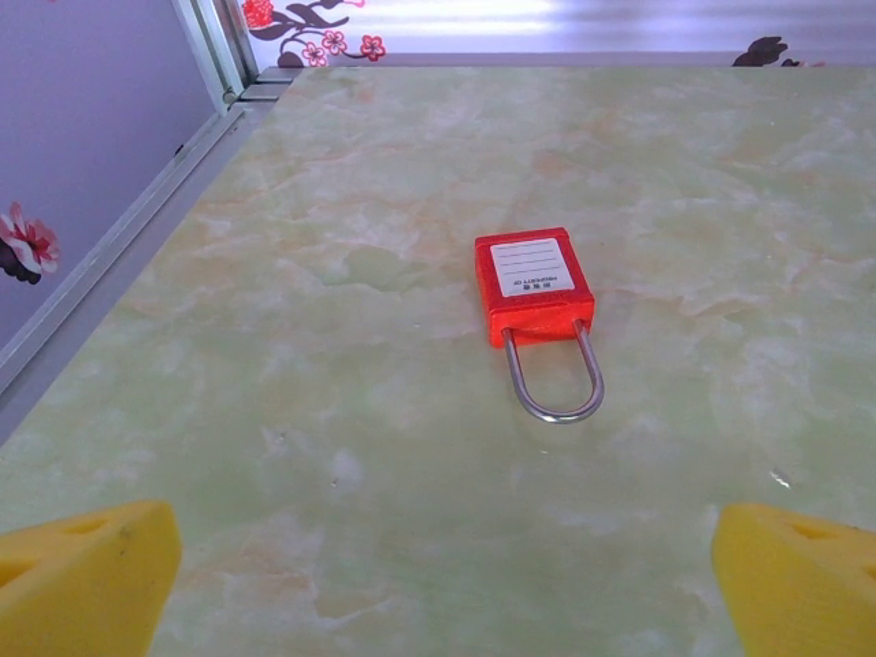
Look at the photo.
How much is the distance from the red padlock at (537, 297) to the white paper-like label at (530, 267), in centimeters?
Roughly 1.6 centimetres.
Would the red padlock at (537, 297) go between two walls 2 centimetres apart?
No.
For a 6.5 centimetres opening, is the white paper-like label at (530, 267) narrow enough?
Yes.
